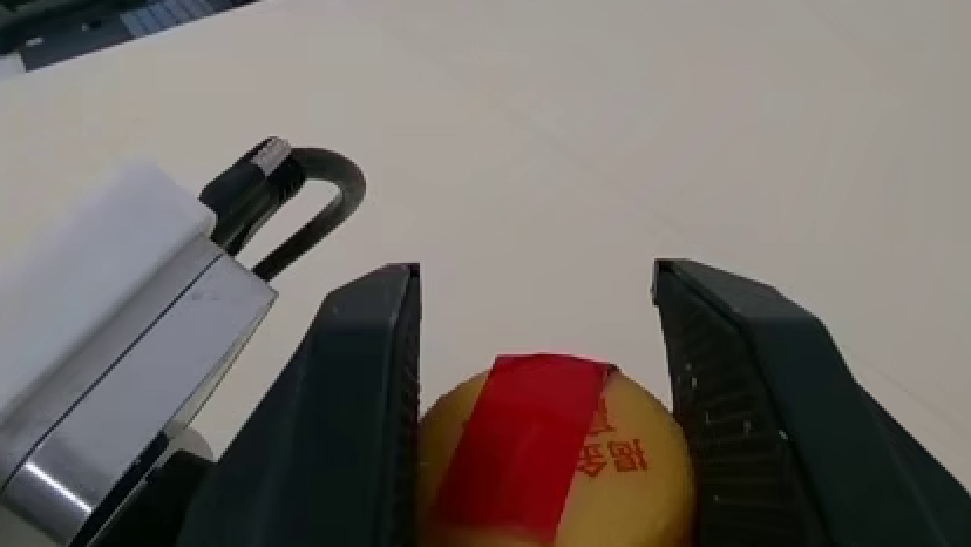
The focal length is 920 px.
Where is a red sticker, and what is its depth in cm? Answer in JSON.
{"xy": [512, 468], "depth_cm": 8.1}
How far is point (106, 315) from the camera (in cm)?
11.0
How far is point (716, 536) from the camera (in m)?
0.078
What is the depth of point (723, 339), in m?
0.080
